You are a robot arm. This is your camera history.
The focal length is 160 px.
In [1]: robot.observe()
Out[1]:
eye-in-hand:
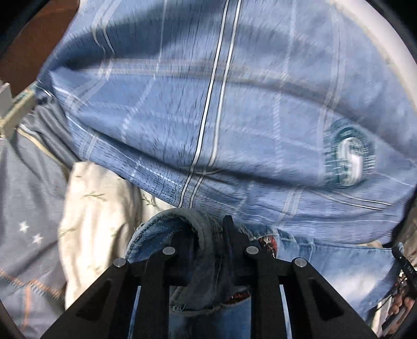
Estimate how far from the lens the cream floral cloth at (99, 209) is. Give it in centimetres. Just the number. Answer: 11
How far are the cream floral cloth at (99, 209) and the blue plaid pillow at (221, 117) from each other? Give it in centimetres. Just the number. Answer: 13
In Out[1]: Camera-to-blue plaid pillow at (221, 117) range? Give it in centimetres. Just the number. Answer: 12
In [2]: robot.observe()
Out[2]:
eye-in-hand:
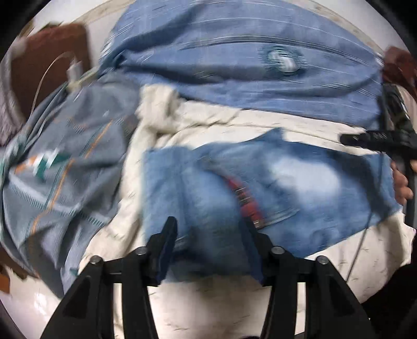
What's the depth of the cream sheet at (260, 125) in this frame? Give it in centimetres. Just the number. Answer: 36
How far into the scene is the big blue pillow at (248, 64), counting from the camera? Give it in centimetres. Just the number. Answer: 33
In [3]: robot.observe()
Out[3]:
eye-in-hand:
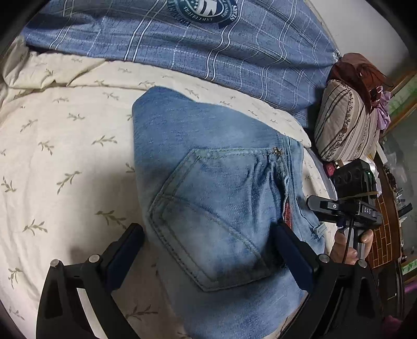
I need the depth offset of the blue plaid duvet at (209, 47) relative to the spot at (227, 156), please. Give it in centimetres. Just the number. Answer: 11
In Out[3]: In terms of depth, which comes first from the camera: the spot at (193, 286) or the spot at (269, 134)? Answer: spot at (193, 286)
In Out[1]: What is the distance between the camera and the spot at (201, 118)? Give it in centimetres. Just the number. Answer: 12
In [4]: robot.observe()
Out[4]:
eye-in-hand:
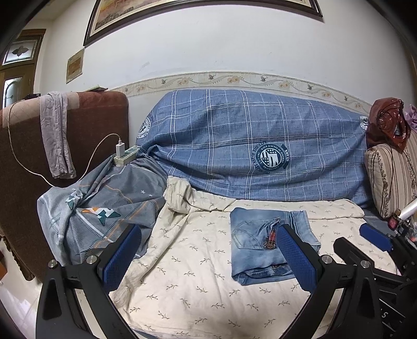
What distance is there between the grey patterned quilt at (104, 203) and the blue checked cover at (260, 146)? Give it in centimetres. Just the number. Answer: 58
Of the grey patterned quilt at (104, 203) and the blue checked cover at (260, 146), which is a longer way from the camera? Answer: blue checked cover
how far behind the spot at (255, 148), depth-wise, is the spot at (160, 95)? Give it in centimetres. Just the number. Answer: 27
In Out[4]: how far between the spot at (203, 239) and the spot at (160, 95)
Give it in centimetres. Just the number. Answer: 87
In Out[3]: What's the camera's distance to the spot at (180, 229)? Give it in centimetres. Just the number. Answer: 9
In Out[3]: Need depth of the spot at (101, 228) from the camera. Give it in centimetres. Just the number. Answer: 9
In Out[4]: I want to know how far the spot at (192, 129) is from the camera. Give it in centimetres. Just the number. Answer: 62
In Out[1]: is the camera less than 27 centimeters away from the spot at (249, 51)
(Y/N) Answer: Y
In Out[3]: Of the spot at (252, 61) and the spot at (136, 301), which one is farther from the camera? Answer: spot at (252, 61)
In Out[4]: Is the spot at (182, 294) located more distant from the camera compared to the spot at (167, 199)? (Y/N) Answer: N
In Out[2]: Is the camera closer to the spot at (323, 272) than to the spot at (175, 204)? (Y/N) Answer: Y
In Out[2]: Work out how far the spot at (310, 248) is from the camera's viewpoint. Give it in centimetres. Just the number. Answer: 17
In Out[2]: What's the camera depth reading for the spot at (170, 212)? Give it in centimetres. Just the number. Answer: 18
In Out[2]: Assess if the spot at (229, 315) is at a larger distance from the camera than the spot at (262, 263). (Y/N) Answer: Y
